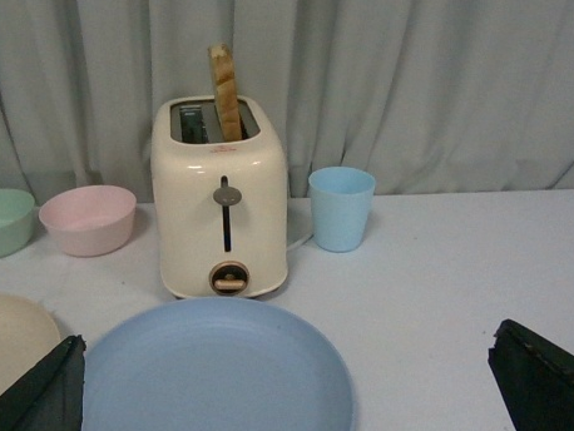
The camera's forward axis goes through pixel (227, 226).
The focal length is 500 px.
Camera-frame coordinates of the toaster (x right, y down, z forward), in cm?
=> -0.6, -3.2, 43.4
